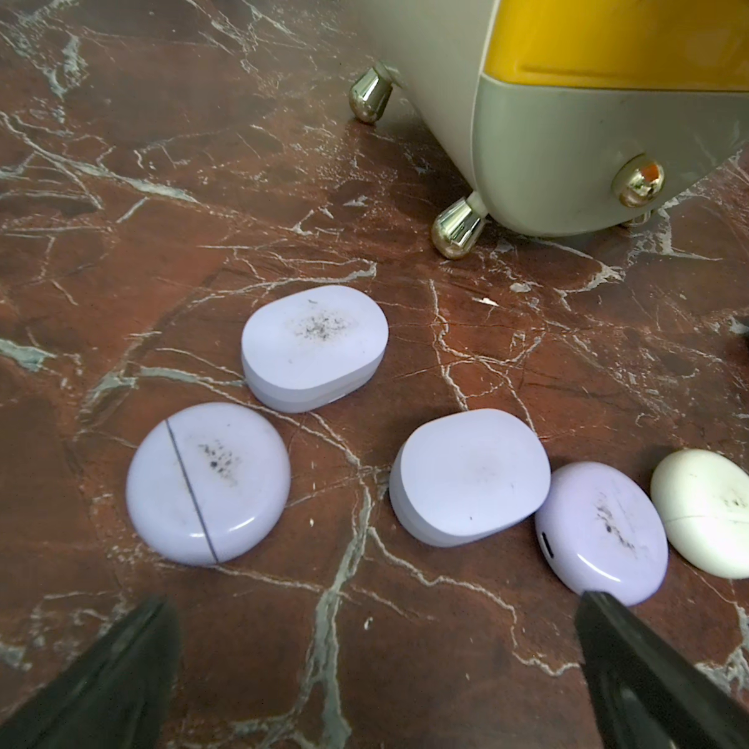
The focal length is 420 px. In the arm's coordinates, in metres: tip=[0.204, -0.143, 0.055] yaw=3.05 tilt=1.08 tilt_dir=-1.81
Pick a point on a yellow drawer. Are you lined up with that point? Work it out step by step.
Yellow drawer: at (653, 39)
Spot straight below the gripper: (336, 627)
Offset right in the picture ≈ 0.088 m
Offset up in the picture ≈ 0.170 m
Picture right, in the arm's axes = (cos(yaw), sin(yaw)) = (cos(3.05), sin(3.05)) = (-0.996, 0.091)
Picture up, in the arm's axes = (-sin(yaw), cos(yaw)) = (-0.091, -0.996)
Move = offset right × picture right + offset up × picture up = 0.088 × (-0.996, 0.091) + 0.170 × (-0.091, -0.996) = (-0.103, -0.161) m
Goal = tip + move = (0.204, -0.143) + (-0.103, -0.161) = (0.101, -0.304) m
Length of the move = √((-0.103)² + (-0.161)²) = 0.191 m
Lined up (within 0.02 m)? 0.191 ≥ 0.02, so no
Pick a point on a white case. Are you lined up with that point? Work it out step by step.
White case: at (713, 513)
Spot straight below the gripper: (336, 627)
Offset right in the picture ≈ 0.146 m
Offset up in the picture ≈ 0.038 m
Picture right, in the arm's axes = (cos(yaw), sin(yaw)) = (cos(3.05), sin(3.05)) = (-0.996, 0.091)
Picture up, in the arm's axes = (-sin(yaw), cos(yaw)) = (-0.091, -0.996)
Move = offset right × picture right + offset up × picture up = 0.146 × (-0.996, 0.091) + 0.038 × (-0.091, -0.996) = (-0.149, -0.025) m
Goal = tip + move = (0.204, -0.143) + (-0.149, -0.025) = (0.055, -0.168) m
Length of the move = √((-0.149)² + (-0.025)²) = 0.151 m
Lined up (within 0.02 m)? 0.151 ≥ 0.02, so no
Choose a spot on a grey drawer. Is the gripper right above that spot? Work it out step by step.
Grey drawer: at (588, 148)
Spot straight below the gripper: (336, 627)
Offset right in the picture ≈ 0.090 m
Offset up in the picture ≈ 0.169 m
Picture right, in the arm's axes = (cos(yaw), sin(yaw)) = (cos(3.05), sin(3.05)) = (-0.996, 0.091)
Picture up, in the arm's axes = (-sin(yaw), cos(yaw)) = (-0.091, -0.996)
Move = offset right × picture right + offset up × picture up = 0.090 × (-0.996, 0.091) + 0.169 × (-0.091, -0.996) = (-0.105, -0.160) m
Goal = tip + move = (0.204, -0.143) + (-0.105, -0.160) = (0.099, -0.303) m
Length of the move = √((-0.105)² + (-0.160)²) = 0.191 m
Lined up (within 0.02 m)? 0.191 ≥ 0.02, so no
